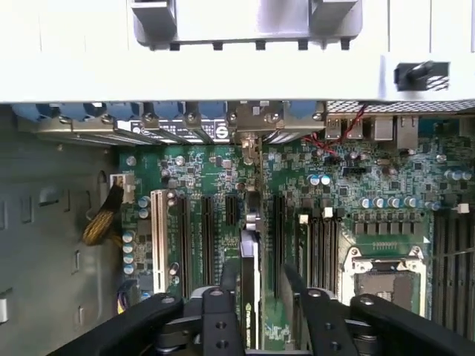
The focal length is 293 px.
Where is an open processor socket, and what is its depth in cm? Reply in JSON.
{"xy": [382, 278], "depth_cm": 25.6}
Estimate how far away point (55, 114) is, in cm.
13.6
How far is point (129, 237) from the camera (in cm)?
24.8
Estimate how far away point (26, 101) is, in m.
0.098
